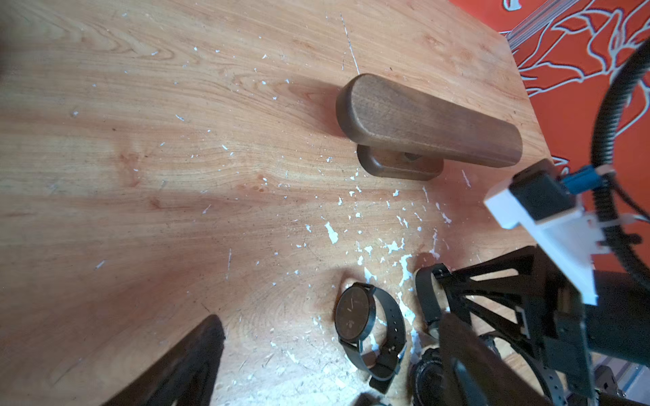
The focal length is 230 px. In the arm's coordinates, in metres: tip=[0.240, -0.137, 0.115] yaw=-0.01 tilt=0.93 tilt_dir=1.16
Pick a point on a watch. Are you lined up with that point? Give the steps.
Watch: pixel (355, 313)
Where the gripper would land if lowered vertically: (270, 308)
Offset right in the image ≈ 0.062 m
Offset up in the image ≈ -0.004 m
Image right, in the arm's axes = (cos(yaw), sin(yaw)) = (cos(-0.01), sin(-0.01)) = (1.000, -0.010)
Image up, in the arm's axes = (-sin(yaw), cos(yaw)) = (0.010, 1.000)
Move = offset right × image right + offset up × image up = 0.062 × (1.000, -0.010) + (-0.004) × (0.010, 1.000) = (0.062, -0.005) m
Goal = tip + move = (0.240, -0.137) + (0.062, -0.005) = (0.302, -0.142) m
Distance to move = √(0.062² + (-0.005)²) = 0.062 m
Lined up (within 0.02 m)? 0.062 ≥ 0.02, so no
